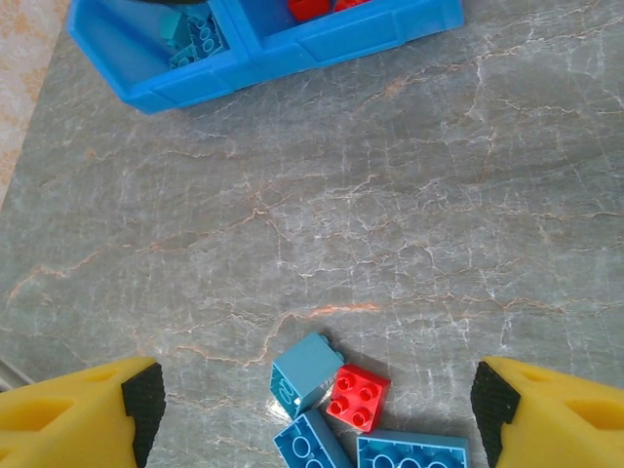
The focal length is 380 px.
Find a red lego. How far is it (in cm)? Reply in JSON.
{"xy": [358, 394], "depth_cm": 24.0}
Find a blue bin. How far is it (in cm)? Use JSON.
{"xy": [271, 46], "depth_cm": 28.7}
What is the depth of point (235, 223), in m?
0.34
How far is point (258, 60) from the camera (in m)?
0.30
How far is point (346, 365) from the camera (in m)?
0.26
